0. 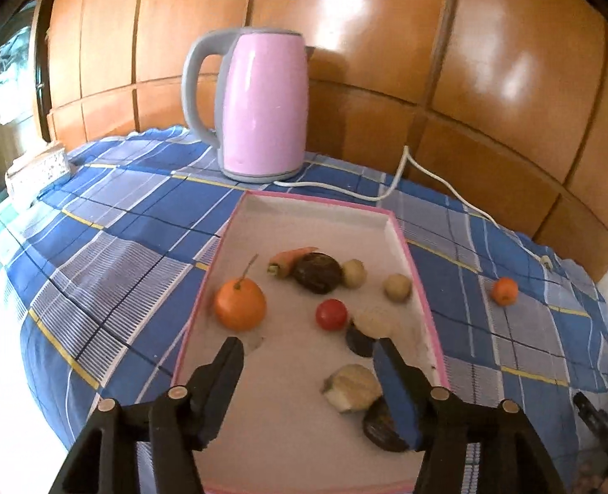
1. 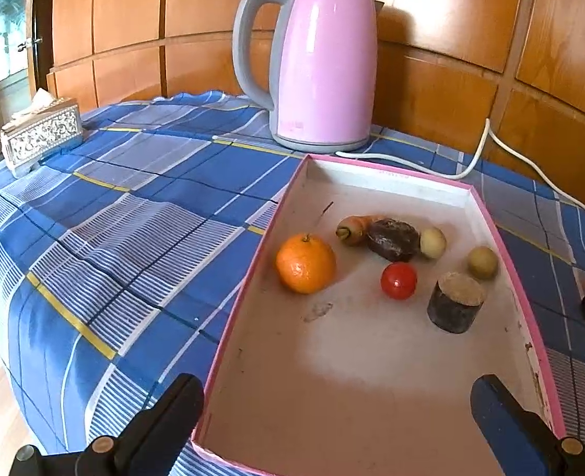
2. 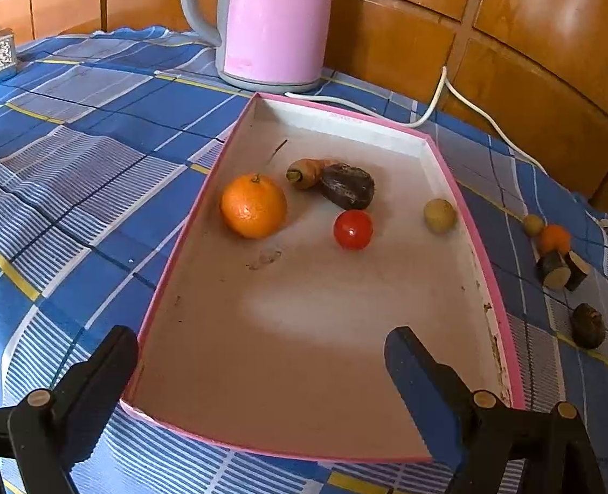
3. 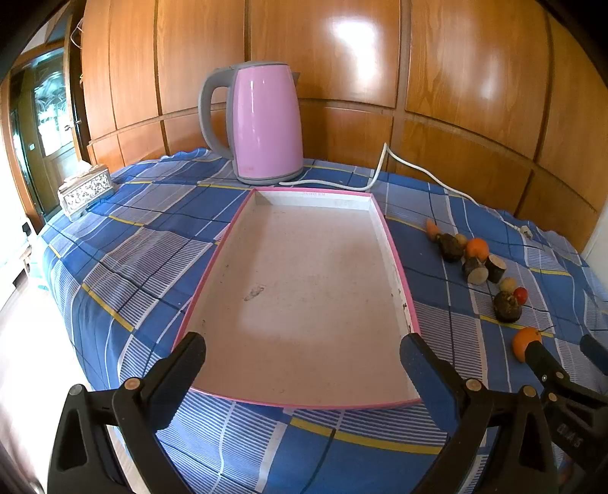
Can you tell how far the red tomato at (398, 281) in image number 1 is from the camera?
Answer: approximately 196 mm
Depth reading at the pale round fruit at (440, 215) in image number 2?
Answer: approximately 235 mm
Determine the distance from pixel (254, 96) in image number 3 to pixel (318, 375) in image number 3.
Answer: approximately 401 mm
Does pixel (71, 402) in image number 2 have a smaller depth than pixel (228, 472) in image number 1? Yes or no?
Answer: yes
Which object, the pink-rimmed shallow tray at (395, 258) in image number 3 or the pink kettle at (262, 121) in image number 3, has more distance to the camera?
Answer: the pink kettle
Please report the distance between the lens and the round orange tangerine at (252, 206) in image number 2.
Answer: approximately 179 mm
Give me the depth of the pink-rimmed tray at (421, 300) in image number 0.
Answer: approximately 205 mm
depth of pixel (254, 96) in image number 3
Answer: approximately 308 mm
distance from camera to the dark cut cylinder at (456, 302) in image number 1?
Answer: approximately 172 mm
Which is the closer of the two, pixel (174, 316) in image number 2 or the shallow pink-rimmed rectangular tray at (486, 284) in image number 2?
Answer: pixel (174, 316) in image number 2
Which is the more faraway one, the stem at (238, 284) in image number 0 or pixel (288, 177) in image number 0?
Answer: pixel (288, 177) in image number 0
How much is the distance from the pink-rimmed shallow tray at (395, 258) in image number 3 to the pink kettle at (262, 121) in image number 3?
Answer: approximately 308 mm
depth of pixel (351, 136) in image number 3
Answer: approximately 473 mm
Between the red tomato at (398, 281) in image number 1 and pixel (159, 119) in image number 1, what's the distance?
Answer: approximately 559 mm
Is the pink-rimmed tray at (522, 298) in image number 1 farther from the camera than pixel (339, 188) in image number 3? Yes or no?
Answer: no
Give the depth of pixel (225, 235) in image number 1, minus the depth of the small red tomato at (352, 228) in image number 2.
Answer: 65 mm
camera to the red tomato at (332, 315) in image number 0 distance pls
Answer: approximately 188 mm
